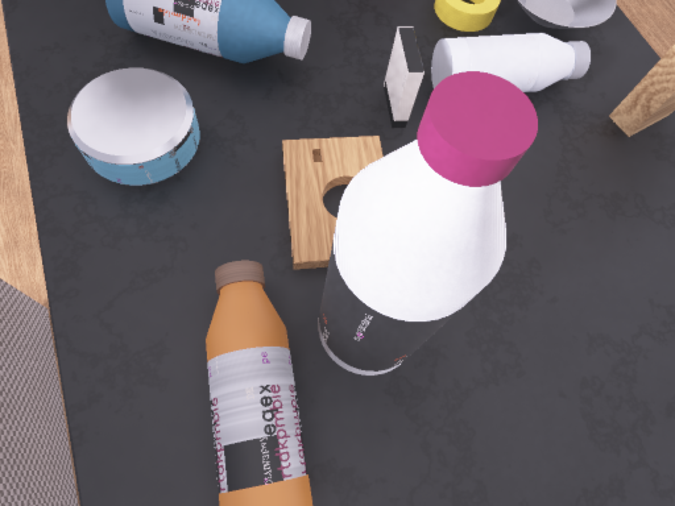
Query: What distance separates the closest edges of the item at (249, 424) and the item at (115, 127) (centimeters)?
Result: 9.2 centimetres
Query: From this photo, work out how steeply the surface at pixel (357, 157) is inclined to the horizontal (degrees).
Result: 0 degrees
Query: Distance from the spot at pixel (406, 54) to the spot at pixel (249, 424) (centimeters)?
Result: 26.6 centimetres
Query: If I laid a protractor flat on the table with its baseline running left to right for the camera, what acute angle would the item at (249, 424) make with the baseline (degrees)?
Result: 79 degrees
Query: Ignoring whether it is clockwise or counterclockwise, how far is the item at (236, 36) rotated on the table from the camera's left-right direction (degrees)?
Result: 16 degrees
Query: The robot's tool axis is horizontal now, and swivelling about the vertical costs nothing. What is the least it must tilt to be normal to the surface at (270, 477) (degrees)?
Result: 78 degrees
